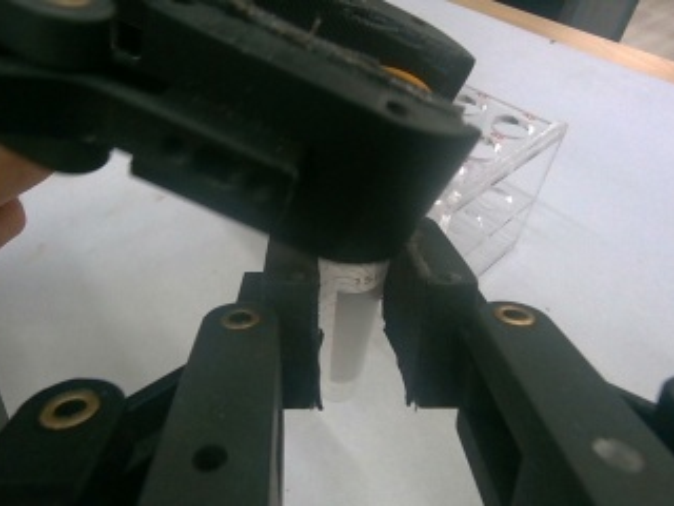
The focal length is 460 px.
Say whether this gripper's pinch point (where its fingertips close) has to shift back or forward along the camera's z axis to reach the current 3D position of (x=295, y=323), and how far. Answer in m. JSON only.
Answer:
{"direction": "back", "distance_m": 0.025}

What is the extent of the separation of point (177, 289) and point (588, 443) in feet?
0.638

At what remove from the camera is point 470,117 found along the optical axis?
20.2 centimetres

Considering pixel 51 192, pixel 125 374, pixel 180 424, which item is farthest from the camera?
pixel 51 192

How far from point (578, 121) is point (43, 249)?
358 millimetres

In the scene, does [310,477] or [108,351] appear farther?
[108,351]

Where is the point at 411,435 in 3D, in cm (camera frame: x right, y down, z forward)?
(2.8, 7.0, 17.6)

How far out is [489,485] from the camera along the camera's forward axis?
0.268 ft

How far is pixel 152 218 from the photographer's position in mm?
252

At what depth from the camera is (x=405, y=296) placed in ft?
0.316

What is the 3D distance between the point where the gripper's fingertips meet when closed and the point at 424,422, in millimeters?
95

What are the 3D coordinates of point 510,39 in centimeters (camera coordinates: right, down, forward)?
(16.3, -20.1, 43.5)

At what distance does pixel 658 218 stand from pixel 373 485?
0.225m

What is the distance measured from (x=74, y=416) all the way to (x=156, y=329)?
5.79 inches

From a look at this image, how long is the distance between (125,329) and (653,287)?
255 mm

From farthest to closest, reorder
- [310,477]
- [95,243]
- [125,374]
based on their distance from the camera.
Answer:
1. [95,243]
2. [125,374]
3. [310,477]

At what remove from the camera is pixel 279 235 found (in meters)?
0.055

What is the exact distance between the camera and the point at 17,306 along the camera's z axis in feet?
0.686

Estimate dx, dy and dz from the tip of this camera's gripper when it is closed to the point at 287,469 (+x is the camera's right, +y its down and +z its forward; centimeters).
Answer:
(-2.2, 7.2, 5.3)

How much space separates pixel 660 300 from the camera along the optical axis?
22.7 cm

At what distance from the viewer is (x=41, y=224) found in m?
0.245

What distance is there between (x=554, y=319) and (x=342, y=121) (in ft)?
0.669

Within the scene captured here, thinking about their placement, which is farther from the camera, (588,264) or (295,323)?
(588,264)

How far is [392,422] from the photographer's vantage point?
0.587 feet

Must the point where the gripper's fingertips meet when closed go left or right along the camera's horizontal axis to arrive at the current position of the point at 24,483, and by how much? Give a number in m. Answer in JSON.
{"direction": "left", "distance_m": 0.041}

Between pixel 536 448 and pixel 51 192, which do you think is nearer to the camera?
pixel 536 448

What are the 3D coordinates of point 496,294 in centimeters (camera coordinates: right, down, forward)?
(7.7, 2.0, 22.5)
